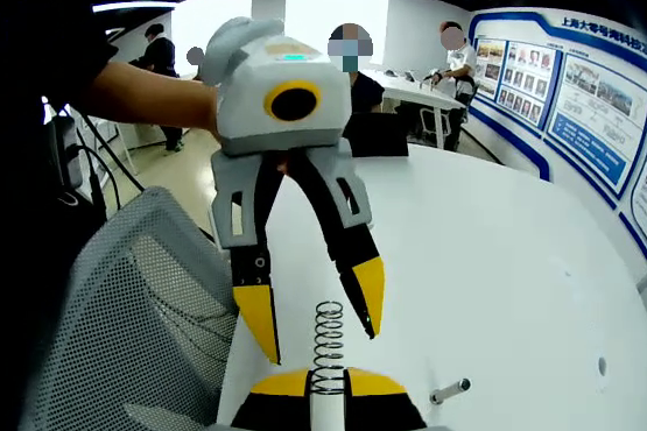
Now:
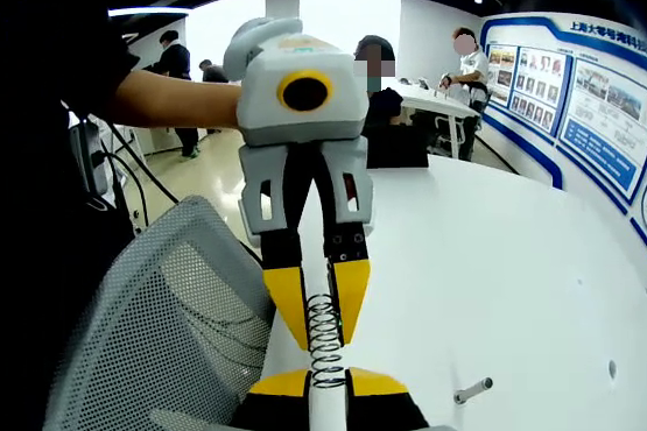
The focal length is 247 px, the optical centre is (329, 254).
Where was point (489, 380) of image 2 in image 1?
[466, 381]
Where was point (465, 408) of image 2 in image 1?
[443, 408]
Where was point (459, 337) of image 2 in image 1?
[436, 332]
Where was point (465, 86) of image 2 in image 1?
[452, 79]
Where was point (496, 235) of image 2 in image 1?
[478, 226]
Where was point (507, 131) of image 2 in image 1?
[494, 123]
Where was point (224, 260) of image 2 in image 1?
[186, 252]
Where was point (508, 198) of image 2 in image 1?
[492, 188]
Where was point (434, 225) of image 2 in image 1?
[411, 214]
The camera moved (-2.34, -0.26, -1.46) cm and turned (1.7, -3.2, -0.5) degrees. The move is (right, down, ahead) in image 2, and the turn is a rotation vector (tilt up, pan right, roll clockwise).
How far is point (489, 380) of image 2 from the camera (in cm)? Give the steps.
In image 1: (466, 381)
Lens distortion: too large to triangulate
Estimated depth ≈ 16.9 cm
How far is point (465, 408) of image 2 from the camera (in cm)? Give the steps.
In image 1: (443, 408)
Lens distortion: too large to triangulate
Estimated depth ≈ 20.0 cm
